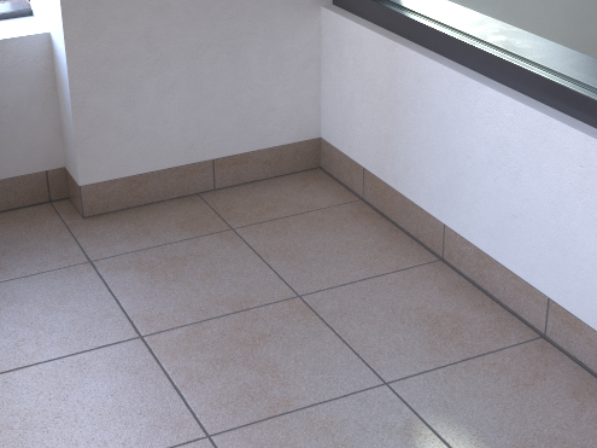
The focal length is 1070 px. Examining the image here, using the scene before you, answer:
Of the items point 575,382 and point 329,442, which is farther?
point 575,382

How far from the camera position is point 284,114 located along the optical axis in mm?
3118

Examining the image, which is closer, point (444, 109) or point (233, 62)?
point (444, 109)

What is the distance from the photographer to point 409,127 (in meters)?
2.74

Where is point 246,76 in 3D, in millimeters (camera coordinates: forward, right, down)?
(3013, -147, -416)

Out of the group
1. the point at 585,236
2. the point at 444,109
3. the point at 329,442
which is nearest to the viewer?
the point at 329,442

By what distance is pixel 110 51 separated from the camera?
2.79m

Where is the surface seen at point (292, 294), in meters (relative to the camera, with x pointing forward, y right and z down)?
(2.58, -0.02, 0.17)

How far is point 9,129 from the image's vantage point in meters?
2.91

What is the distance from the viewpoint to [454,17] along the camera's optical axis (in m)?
2.57

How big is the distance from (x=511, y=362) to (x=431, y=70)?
73 cm

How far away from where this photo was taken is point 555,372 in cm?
229

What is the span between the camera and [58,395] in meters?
2.21

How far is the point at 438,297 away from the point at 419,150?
0.39m

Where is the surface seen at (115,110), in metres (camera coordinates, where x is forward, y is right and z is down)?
(2.87, -0.50, -0.31)

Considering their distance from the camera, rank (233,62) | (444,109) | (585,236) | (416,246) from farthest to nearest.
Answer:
(233,62)
(416,246)
(444,109)
(585,236)

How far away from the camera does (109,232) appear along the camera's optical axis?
2.88m

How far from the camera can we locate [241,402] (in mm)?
2192

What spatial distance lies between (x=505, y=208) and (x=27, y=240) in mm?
1261

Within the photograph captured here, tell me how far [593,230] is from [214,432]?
2.81 ft

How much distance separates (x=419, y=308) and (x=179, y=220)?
77cm

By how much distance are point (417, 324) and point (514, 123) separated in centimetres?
50
